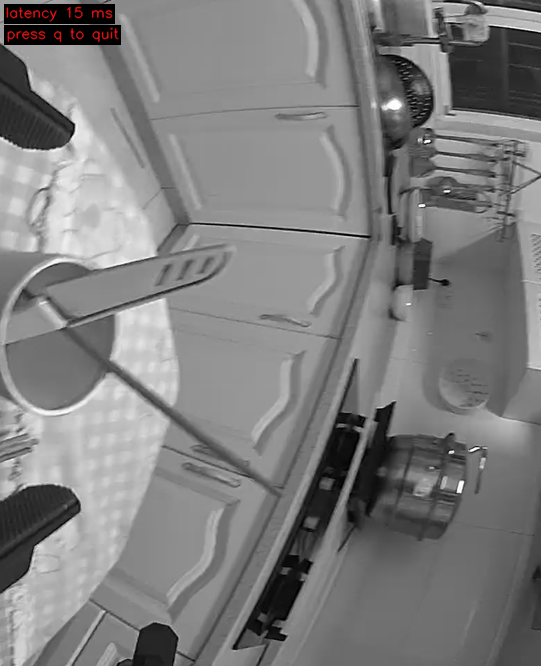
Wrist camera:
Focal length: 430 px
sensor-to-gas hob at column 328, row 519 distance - 91.3 centimetres
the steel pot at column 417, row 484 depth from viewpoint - 100.1 centimetres
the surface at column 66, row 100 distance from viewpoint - 26.7 centimetres
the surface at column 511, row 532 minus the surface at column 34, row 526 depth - 107.3 centimetres
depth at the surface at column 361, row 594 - 114.7 centimetres
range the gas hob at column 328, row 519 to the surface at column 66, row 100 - 93.6 centimetres
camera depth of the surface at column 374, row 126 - 100.0 centimetres
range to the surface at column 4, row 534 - 7.4 centimetres
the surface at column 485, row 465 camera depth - 133.0 centimetres
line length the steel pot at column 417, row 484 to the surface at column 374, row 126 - 91.6 centimetres
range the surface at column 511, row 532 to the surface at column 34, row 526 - 152.5 centimetres
